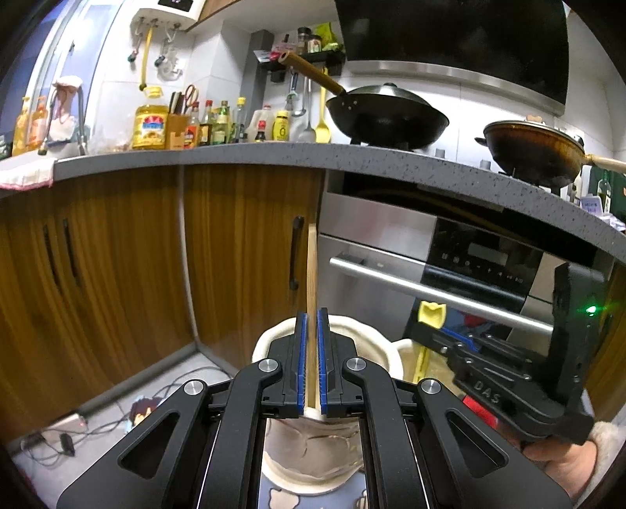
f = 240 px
Input: Say which is more distant from the camera: the spot at <267, 99> or the spot at <437, 210>.
Output: The farther one is the spot at <267, 99>.
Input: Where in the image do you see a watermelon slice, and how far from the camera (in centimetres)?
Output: This photo doesn't show any watermelon slice.
Input: Where in the image can you see a cream ceramic vase?
Output: <354, 327>
Input: what is distance of the spot at <433, 90> to the camera
Answer in centimetres. No need to be exact.
Output: Roughly 67 cm from the viewpoint.
Input: Where in the image do you see a steel oven, and how far from the camera (in centimetres)?
Output: <430, 274>, 36 cm
Input: Give a pixel on the grey countertop, and its distance along the optical axis in centimetres.
Output: <274, 155>, 41 cm
Input: Give the pixel coordinates of a yellow utensil.
Output: <431, 315>
